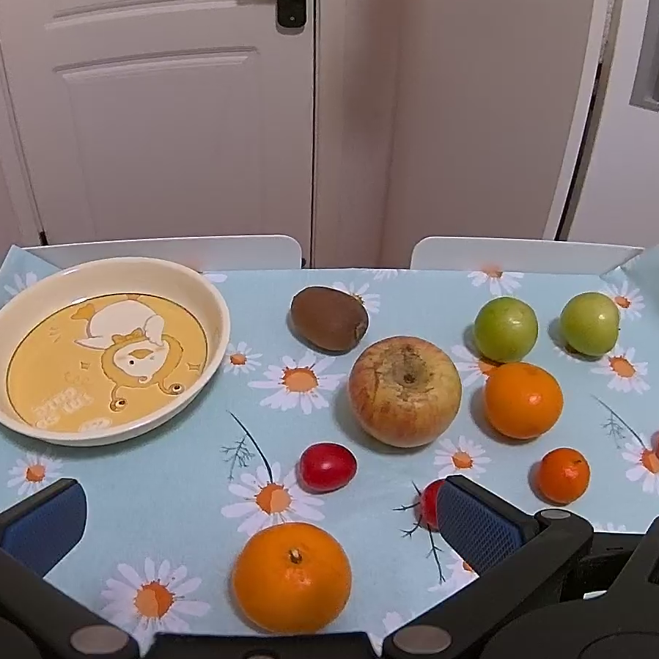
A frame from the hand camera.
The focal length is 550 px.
> Suppose the robot wants the plate at (94,355) dead centre in its view. Should it rotate the camera left or right?
left
> Suppose the yellow-brown apple and the orange at (290,576) switched positions. On which side of the orange at (290,576) would the yellow-brown apple then be, left or right?
left
> If a waterline drawn on the image rose steadily from its bottom edge, which of the yellow-brown apple or the orange at (290,576) would it reach first?
the orange
> To keep the tangerine at (563,473) in the shot while discarding one half, left or right, which half goes?
left
> Is pulling the tangerine at (563,473) to the left in the photo a way to move it away from the orange at (290,576)?
no
